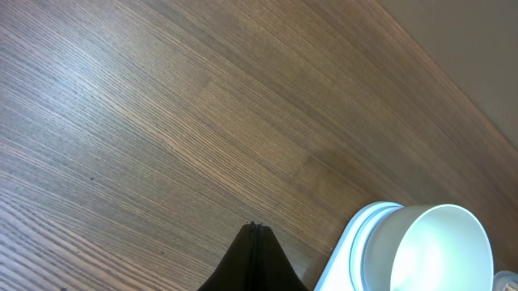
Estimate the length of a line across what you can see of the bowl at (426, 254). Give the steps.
Physical size ≈ 15.5 cm
Edge pixels: (366, 247), (490, 247)
Apparent size = 490 − 366 = 124 px
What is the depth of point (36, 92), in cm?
26.0
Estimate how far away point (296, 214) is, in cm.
35.0
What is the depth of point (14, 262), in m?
0.246
